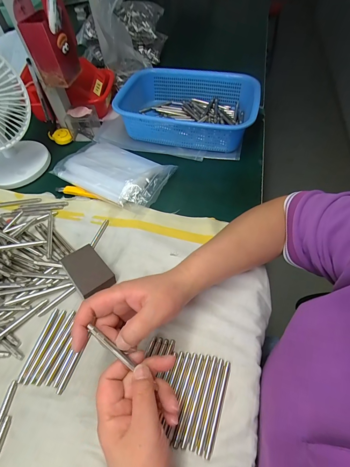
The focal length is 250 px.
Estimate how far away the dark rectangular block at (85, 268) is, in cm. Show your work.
Edge pixels: (76, 250), (100, 291)
True size: about 6.9 cm
Apparent size = sqrt((100 - 76)^2 + (291 - 250)^2) = 48 px
Distance = focal length * true size / apparent size = 250 * 6.9 / 48 = 35.9 cm
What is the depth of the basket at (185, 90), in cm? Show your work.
Edge pixels: (113, 101), (257, 116)
True size: about 31.3 cm
Apparent size = sqrt((257 - 113)^2 + (116 - 101)^2) = 145 px
Distance = focal length * true size / apparent size = 250 * 31.3 / 145 = 54.0 cm
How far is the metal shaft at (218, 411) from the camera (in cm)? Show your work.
Edge pixels: (227, 361), (206, 458)
True size: about 11.1 cm
Apparent size = sqrt((227 - 206)^2 + (458 - 361)^2) = 99 px
Distance = focal length * true size / apparent size = 250 * 11.1 / 99 = 28.0 cm
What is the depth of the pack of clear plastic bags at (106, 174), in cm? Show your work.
Edge pixels: (59, 161), (159, 194)
True size: about 20.3 cm
Apparent size = sqrt((159 - 59)^2 + (194 - 161)^2) = 105 px
Distance = focal length * true size / apparent size = 250 * 20.3 / 105 = 48.3 cm
